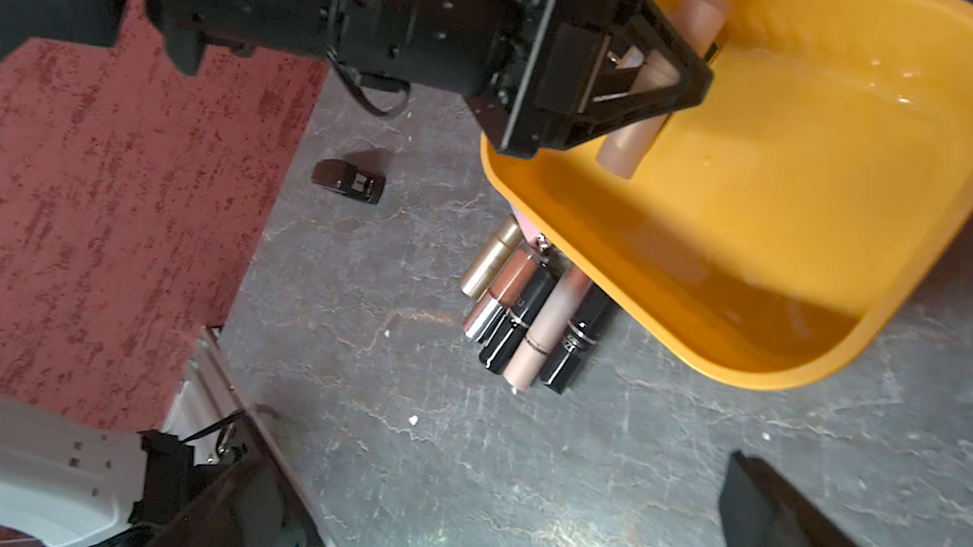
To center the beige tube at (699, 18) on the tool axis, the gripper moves 9.0 centimeters right and 5.2 centimeters up.
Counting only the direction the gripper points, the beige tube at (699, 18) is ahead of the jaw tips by 17.7 centimeters.
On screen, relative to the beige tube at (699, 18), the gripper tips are lower.
